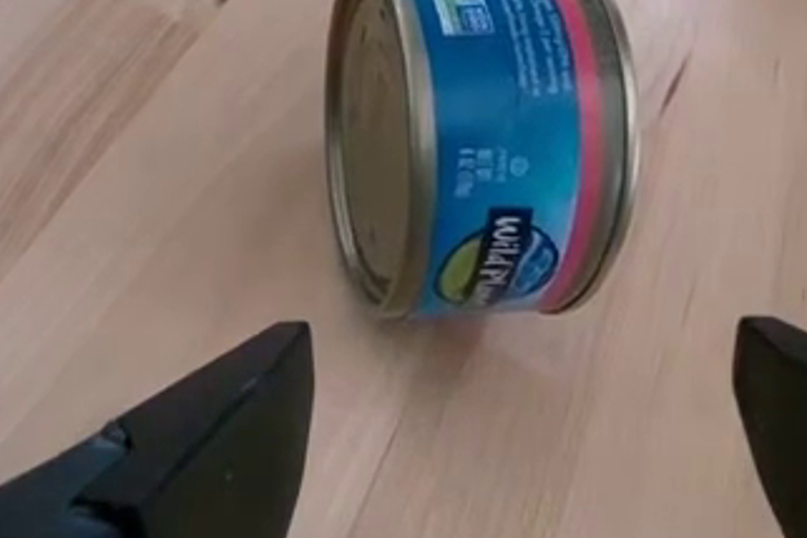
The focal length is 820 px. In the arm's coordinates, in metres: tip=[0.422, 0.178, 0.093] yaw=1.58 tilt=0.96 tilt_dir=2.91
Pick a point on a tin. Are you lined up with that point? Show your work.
Tin: pixel (481, 81)
Spot straight below the gripper: (348, 511)
Error right in the picture ≈ 0.000 m
Error up in the picture ≈ 0.055 m
Picture right, in the arm's axes = (cos(yaw), sin(yaw)) = (cos(1.58), sin(1.58)) = (-0.009, 1.000)
Picture up, in the arm's axes = (-sin(yaw), cos(yaw)) = (-1.000, -0.009)
Move = error right × picture right + error up × picture up = 0.000 × (-0.009, 1.000) + 0.055 × (-1.000, -0.009) = (-0.055, 0.000) m
New position = tip + move = (0.422, 0.178) + (-0.055, 0.000) = (0.367, 0.178) m
Distance to move = √((-0.055)² + 0.000²) = 0.055 m
Lined up (within 0.02 m)? 0.055 ≥ 0.02, so no
